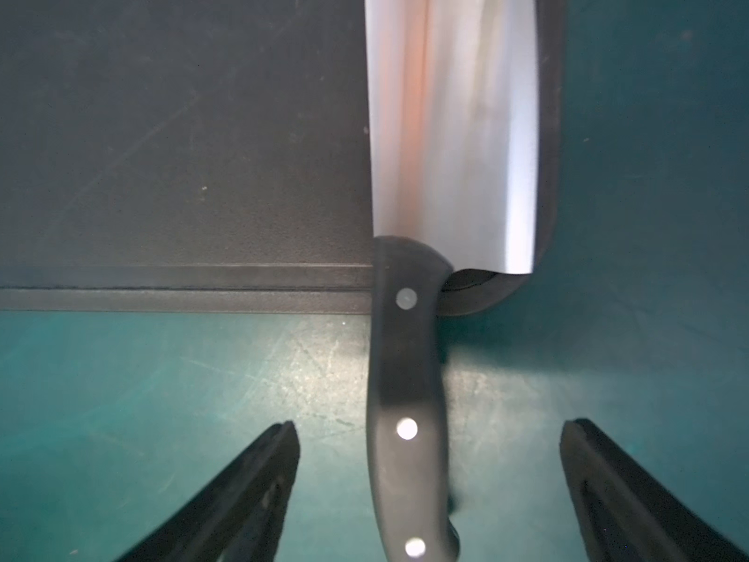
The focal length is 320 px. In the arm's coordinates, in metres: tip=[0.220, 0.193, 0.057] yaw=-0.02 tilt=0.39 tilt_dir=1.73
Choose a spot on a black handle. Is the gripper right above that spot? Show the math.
Black handle: at (405, 393)
Where the gripper would land: (438, 419)
Gap right in the image ≈ -0.012 m
Gap up in the image ≈ 0.009 m
Image right, in the arm's axes = (cos(yaw), sin(yaw)) = (cos(-0.02), sin(-0.02)) = (1.000, -0.020)
Image up, in the arm's axes = (-sin(yaw), cos(yaw)) = (0.020, 1.000)
Move = gap right × image right + gap up × image up = -0.012 × (1.000, -0.020) + 0.009 × (0.020, 1.000) = (-0.012, 0.009) m
Goal = tip + move = (0.220, 0.193) + (-0.012, 0.009) = (0.208, 0.202) m
Length of the move = √((-0.012)² + 0.009²) = 0.015 m
Lined up (within 0.02 m)? 0.015 < 0.02, so yes
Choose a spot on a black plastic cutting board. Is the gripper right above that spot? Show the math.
Black plastic cutting board: at (171, 141)
Where the gripper would land: (438, 419)
Gap right in the image ≈ -0.118 m
Gap up in the image ≈ 0.100 m
Image right, in the arm's axes = (cos(yaw), sin(yaw)) = (cos(-0.02), sin(-0.02)) = (1.000, -0.020)
Image up, in the arm's axes = (-sin(yaw), cos(yaw)) = (0.020, 1.000)
Move = gap right × image right + gap up × image up = -0.118 × (1.000, -0.020) + 0.100 × (0.020, 1.000) = (-0.116, 0.102) m
Goal = tip + move = (0.220, 0.193) + (-0.116, 0.102) = (0.104, 0.295) m
Length of the move = √((-0.116)² + 0.102²) = 0.154 m
Lined up (within 0.02 m)? 0.154 ≥ 0.02, so no
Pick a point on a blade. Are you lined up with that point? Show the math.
Blade: at (452, 55)
Where the gripper would land: (438, 419)
Gap right in the image ≈ 0.003 m
Gap up in the image ≈ 0.130 m
Image right, in the arm's axes = (cos(yaw), sin(yaw)) = (cos(-0.02), sin(-0.02)) = (1.000, -0.020)
Image up, in the arm's axes = (-sin(yaw), cos(yaw)) = (0.020, 1.000)
Move = gap right × image right + gap up × image up = 0.003 × (1.000, -0.020) + 0.130 × (0.020, 1.000) = (0.006, 0.130) m
Goal = tip + move = (0.220, 0.193) + (0.006, 0.130) = (0.226, 0.323) m
Length of the move = √(0.006² + 0.130²) = 0.130 m
Lined up (within 0.02 m)? 0.130 ≥ 0.02, so no
